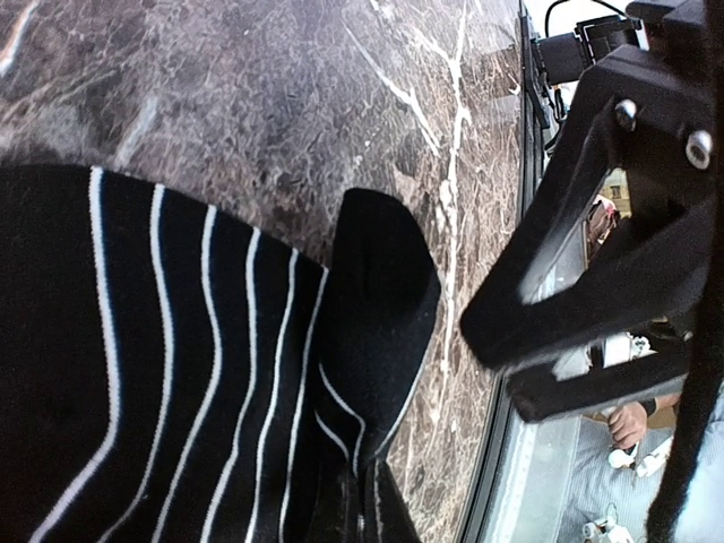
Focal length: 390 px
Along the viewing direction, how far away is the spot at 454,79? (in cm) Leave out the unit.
18.9
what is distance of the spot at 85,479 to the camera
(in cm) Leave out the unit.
4.7
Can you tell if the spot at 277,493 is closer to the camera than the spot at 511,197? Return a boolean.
True
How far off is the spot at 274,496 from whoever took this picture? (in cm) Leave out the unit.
8.1
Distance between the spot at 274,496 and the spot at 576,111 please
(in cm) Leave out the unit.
11.6
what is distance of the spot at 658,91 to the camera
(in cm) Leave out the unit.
6.2
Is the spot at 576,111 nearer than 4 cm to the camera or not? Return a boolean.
False
